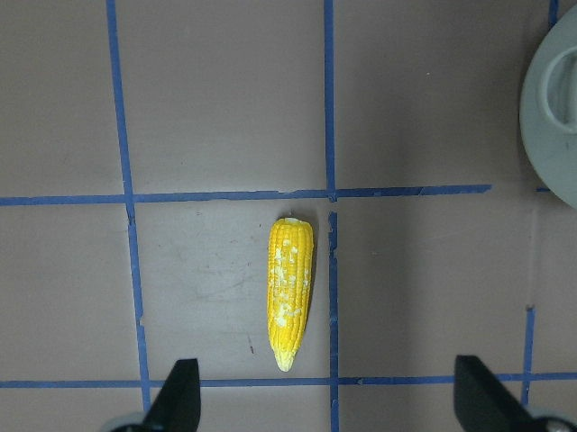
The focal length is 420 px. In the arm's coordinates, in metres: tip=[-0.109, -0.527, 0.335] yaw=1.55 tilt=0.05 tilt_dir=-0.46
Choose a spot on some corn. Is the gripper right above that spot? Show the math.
Corn: at (291, 234)
Going straight down, the gripper lands at: (308, 226)
Gap right in the image ~ -0.018 m
Gap up in the image ~ -0.006 m
Image right, in the arm's axes = (cos(yaw), sin(yaw)) = (cos(1.55), sin(1.55)) = (0.021, 1.000)
Image up, in the arm's axes = (-sin(yaw), cos(yaw)) = (-1.000, 0.021)
Move = gap right * image right + gap up * image up = -0.018 * (0.021, 1.000) + (-0.006) * (-1.000, 0.021) = (0.006, -0.018) m
Goal = tip + move = (-0.109, -0.527) + (0.006, -0.018) = (-0.103, -0.545) m
Distance to move = sqrt(0.006**2 + (-0.018)**2) = 0.019 m
Lined up (within 0.02 m)? 0.019 < 0.02, so yes
